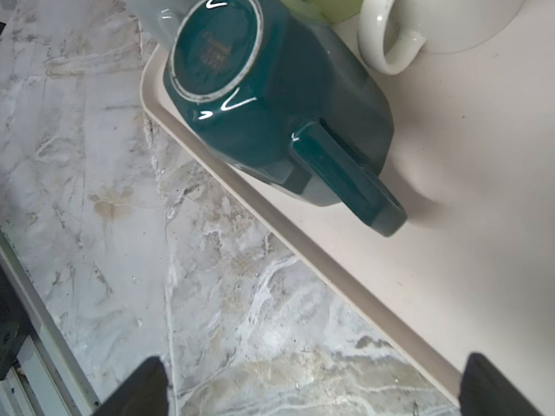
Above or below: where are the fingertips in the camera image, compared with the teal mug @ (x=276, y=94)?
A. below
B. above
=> A.
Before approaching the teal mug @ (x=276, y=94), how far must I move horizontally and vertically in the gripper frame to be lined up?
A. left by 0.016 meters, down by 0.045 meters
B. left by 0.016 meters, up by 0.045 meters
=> B.
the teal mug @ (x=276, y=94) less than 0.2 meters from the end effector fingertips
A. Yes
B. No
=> A.
